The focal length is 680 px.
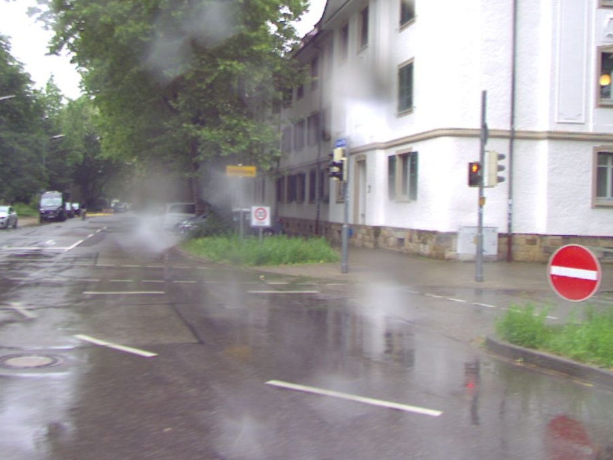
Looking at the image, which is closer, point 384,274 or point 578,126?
point 384,274

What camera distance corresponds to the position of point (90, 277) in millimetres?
14479

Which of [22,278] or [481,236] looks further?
[481,236]

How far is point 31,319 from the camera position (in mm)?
8575

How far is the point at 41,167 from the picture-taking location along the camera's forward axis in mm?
66141

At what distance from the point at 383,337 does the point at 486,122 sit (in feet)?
28.5

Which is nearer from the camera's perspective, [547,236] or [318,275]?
[318,275]

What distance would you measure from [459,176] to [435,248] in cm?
224

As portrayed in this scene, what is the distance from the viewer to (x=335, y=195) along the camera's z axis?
31.5 meters

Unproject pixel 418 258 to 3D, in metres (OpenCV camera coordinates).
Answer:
(3.29, 0.80, 20.98)

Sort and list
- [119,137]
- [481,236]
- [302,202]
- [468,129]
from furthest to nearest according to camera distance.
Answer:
[119,137], [302,202], [468,129], [481,236]

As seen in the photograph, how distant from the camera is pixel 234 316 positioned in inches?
381

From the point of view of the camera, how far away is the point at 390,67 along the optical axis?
84.0 ft

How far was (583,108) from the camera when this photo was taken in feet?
71.3

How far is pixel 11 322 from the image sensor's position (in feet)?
27.4

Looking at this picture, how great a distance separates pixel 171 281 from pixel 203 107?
13055 mm

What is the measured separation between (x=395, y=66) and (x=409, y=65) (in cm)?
136

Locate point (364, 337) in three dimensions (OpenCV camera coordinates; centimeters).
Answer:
(228, 418, 2826)

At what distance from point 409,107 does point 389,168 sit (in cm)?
267

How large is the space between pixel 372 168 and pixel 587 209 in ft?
25.4

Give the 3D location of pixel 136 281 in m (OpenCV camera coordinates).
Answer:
(-3.69, 1.07, 14.44)

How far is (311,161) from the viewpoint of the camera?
3669cm

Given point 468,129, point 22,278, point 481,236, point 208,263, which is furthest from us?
point 468,129
